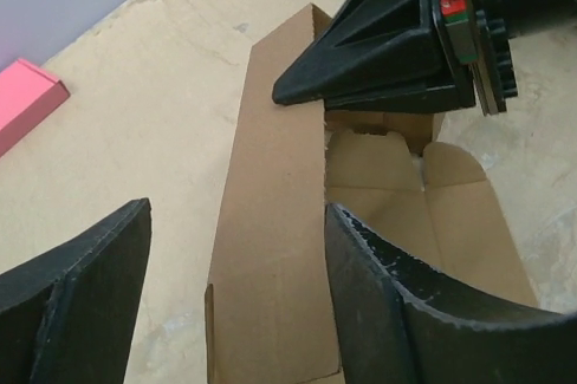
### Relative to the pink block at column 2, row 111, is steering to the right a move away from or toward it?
Away from.

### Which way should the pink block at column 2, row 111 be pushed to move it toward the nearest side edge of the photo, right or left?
Left.

